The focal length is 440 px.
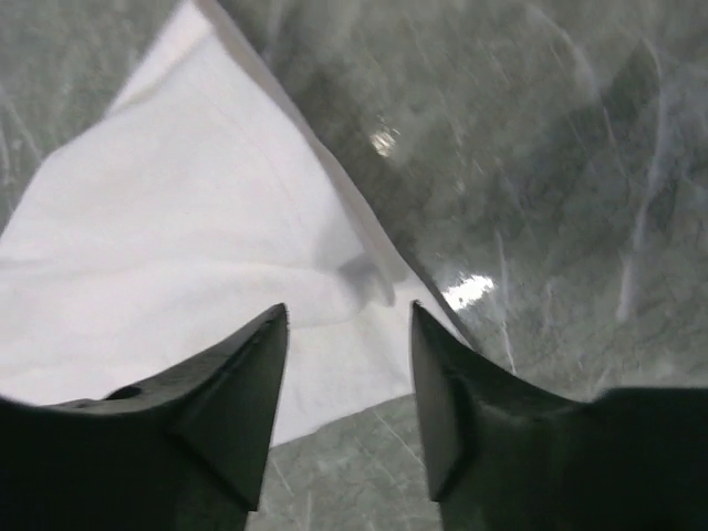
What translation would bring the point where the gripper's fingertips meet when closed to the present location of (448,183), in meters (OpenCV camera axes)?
(0.039, -0.050, 0.022)

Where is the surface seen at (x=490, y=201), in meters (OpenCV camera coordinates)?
(0.049, -0.024, 0.168)

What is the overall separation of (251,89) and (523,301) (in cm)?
13.6

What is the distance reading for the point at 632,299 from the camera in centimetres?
16.3

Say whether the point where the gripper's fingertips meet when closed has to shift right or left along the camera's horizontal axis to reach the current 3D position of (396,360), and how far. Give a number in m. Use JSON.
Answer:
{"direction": "right", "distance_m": 0.021}

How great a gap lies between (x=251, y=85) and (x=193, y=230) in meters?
0.081

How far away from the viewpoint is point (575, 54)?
14.3 centimetres

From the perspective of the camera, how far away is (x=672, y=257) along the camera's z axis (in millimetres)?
153

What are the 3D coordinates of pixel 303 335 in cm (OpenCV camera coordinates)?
(-3.1, 3.7, 22.3)

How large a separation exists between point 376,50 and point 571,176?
0.282 feet

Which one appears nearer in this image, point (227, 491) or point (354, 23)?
point (227, 491)

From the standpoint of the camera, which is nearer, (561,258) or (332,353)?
(561,258)

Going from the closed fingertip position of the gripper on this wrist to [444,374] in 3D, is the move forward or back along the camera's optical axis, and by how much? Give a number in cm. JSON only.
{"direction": "back", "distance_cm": 6.2}

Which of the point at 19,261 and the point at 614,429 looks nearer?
the point at 614,429

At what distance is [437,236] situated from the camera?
7.11 inches

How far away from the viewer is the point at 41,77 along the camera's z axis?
0.226 meters

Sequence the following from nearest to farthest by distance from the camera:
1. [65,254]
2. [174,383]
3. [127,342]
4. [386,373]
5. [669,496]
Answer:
[669,496] < [174,383] < [386,373] < [65,254] < [127,342]

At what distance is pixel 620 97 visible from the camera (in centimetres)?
14.2

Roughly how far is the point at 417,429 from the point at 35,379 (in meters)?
0.292

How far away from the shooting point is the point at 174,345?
0.849ft

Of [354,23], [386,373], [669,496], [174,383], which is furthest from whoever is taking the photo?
[386,373]

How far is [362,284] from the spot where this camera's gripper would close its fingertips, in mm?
52

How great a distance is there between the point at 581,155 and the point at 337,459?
0.654 feet

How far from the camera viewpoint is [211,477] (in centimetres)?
7.7

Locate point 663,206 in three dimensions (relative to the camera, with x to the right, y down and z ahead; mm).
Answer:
(104, -20, 149)

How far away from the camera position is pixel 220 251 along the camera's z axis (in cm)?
21.2

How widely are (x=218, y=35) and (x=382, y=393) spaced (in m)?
0.174
